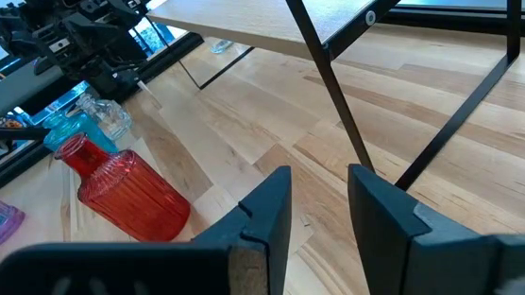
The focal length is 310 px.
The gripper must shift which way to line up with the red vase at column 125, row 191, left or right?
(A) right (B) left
(B) left
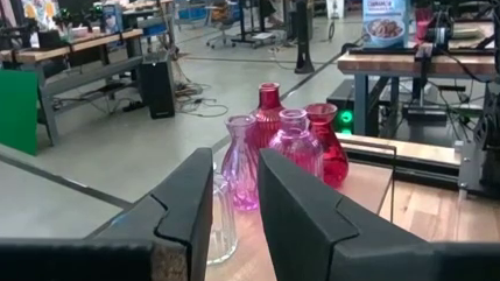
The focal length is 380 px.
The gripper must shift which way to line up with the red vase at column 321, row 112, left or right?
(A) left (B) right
(B) right
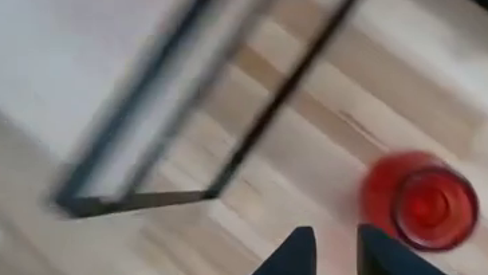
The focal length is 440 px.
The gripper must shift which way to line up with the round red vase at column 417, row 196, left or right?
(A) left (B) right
(B) right
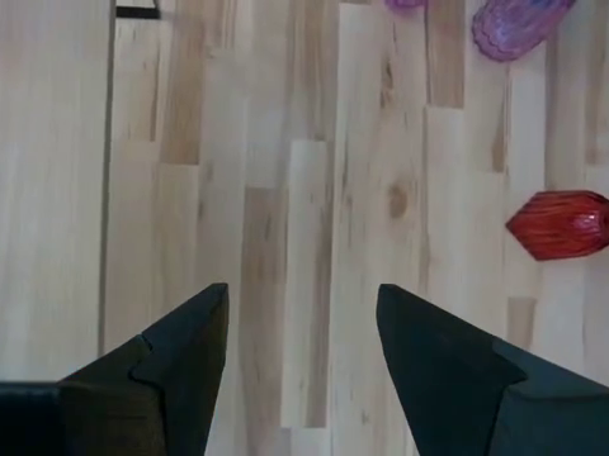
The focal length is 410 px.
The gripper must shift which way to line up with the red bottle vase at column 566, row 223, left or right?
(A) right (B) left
(A) right
